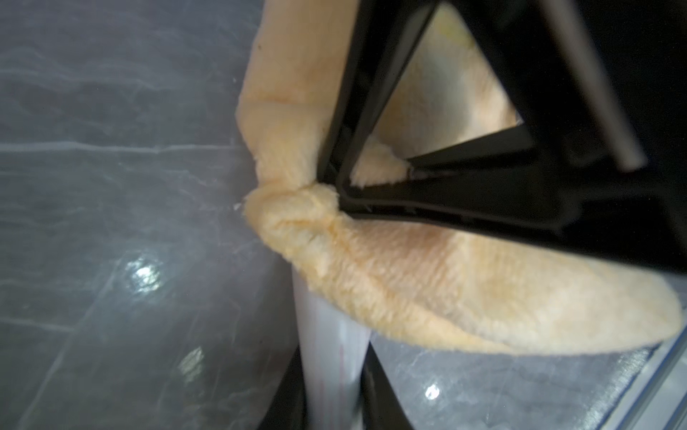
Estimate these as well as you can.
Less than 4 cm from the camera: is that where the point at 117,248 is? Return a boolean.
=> false
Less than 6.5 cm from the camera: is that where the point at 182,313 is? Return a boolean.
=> false
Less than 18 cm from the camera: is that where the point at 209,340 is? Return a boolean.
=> true
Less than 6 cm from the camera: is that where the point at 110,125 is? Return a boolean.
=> false
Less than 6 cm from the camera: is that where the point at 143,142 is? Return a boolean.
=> false
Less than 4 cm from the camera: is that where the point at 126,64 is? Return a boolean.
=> false
